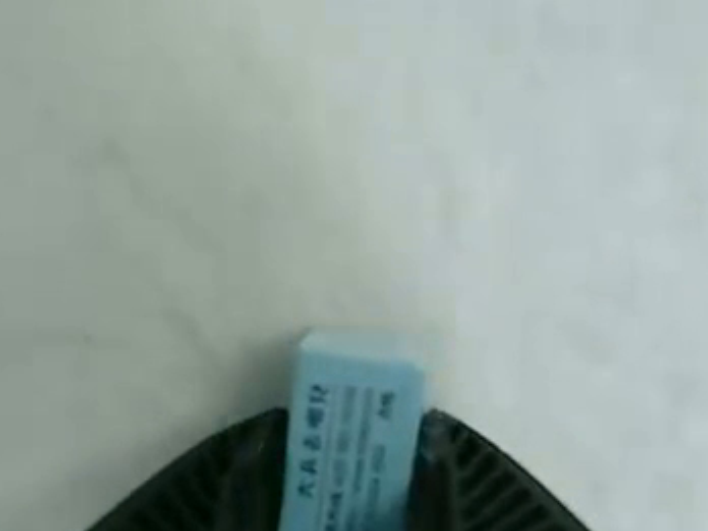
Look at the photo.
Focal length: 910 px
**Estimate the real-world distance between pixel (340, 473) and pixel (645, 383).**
0.055 m

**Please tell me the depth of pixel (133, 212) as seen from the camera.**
0.141 m

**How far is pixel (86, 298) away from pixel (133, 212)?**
0.015 m

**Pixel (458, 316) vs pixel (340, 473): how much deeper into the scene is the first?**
0.023 m

